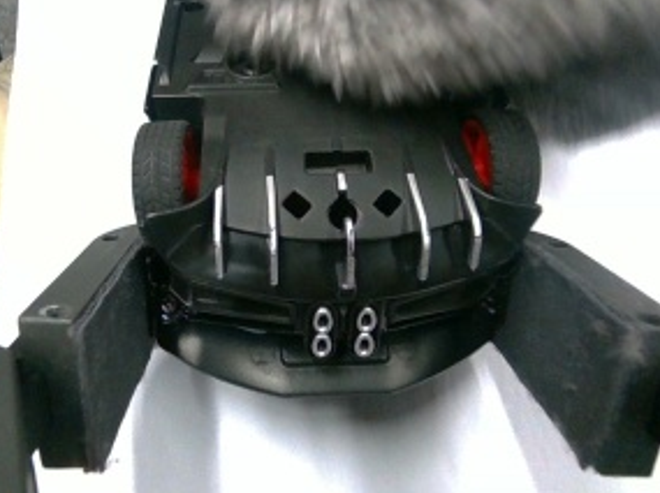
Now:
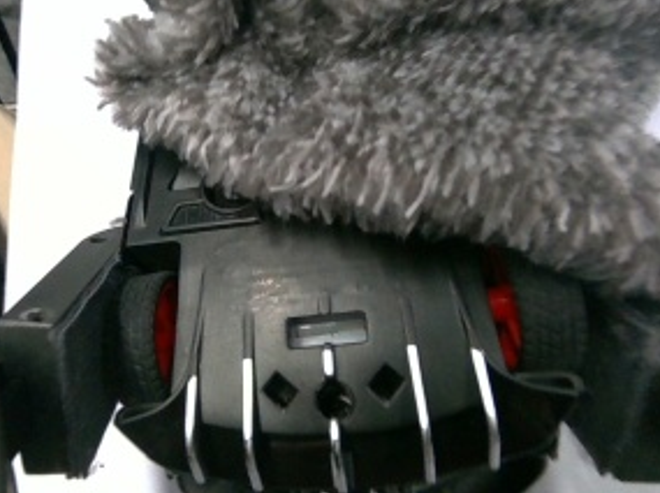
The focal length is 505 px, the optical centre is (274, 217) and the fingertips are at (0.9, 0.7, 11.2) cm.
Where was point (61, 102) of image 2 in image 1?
[61, 45]
